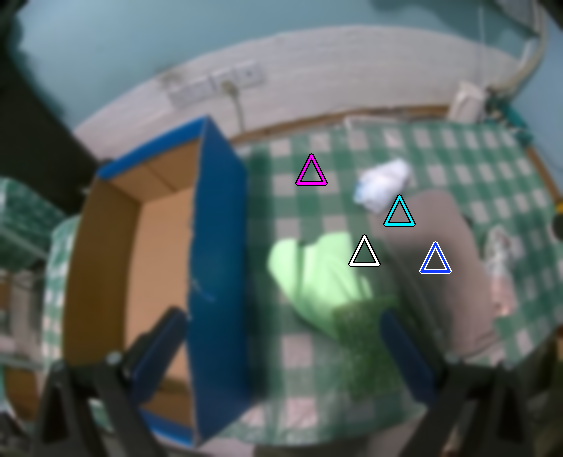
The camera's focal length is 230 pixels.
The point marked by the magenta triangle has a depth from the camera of 32.1 cm.
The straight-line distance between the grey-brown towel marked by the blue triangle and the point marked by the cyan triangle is 7.9 cm.
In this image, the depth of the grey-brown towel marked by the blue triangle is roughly 19.9 cm.
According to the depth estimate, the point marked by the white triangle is 26.6 cm from the camera.
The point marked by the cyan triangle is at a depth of 25.7 cm.
